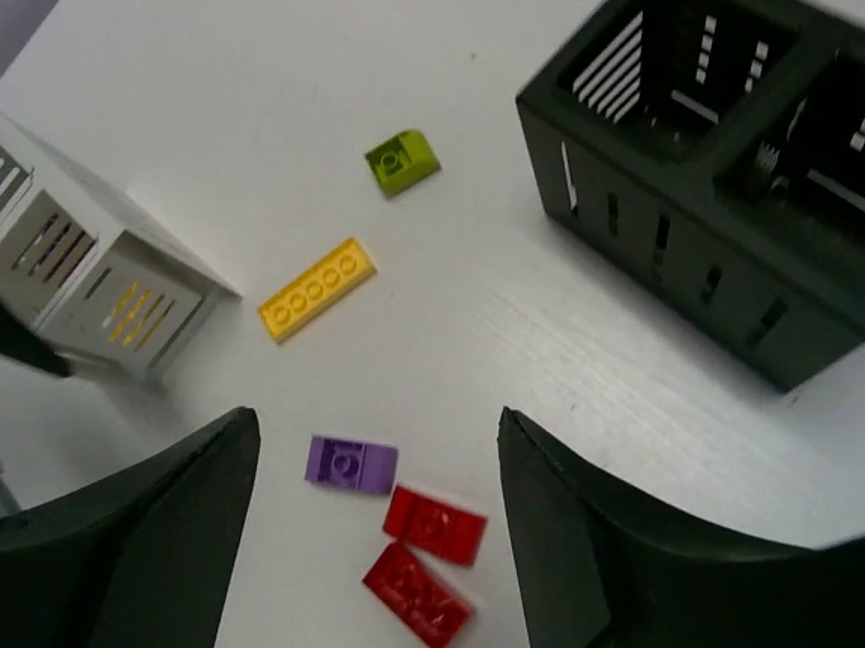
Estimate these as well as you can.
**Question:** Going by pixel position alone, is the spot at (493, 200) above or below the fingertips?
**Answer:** above

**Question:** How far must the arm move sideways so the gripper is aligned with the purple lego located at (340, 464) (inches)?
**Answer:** left: 1.5 in

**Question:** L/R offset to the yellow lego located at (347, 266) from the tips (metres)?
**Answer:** left: 0.037 m

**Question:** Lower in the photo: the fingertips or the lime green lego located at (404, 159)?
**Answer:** the fingertips

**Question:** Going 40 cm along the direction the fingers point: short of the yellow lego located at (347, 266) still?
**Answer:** no

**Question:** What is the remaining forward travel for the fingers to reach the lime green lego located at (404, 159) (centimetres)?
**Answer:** 31.4 cm

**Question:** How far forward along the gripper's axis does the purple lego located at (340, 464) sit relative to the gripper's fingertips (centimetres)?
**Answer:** 11.5 cm

